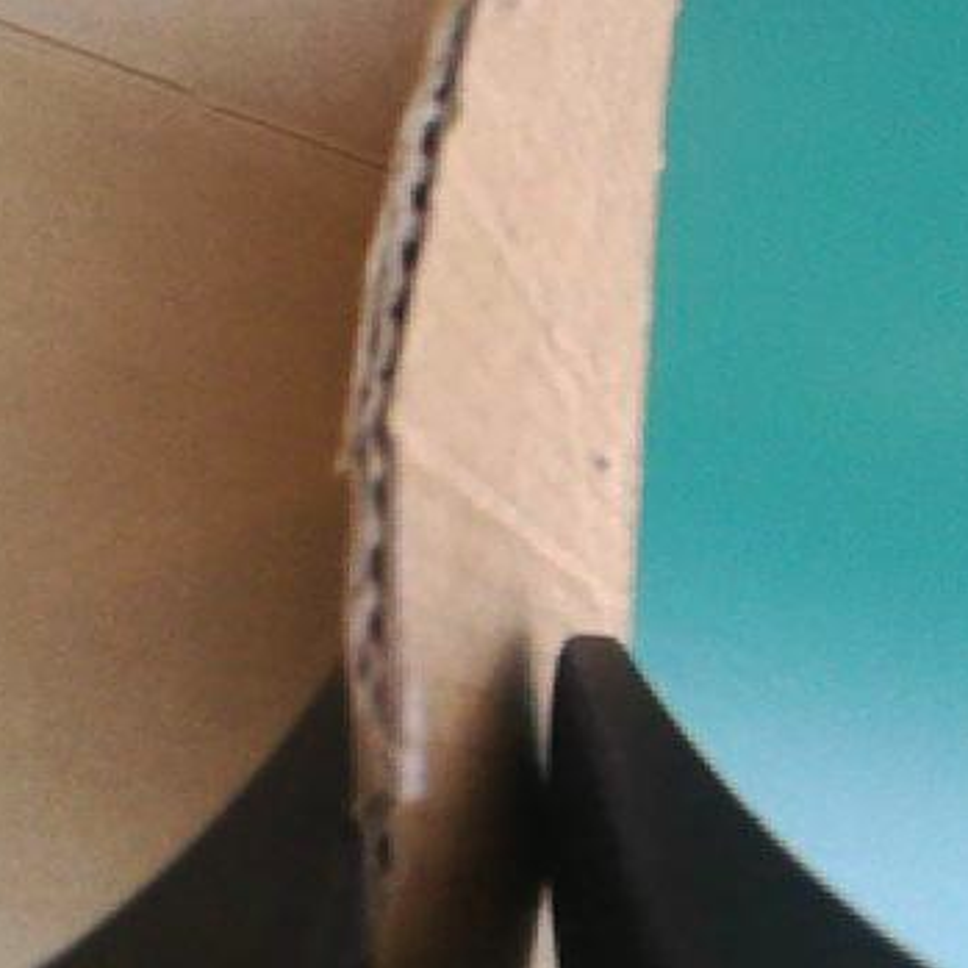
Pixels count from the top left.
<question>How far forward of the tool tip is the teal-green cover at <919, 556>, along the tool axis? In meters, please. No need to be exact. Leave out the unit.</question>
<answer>0.22</answer>
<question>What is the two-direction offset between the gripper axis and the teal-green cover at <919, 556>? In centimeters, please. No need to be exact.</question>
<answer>right by 12 / down by 10</answer>
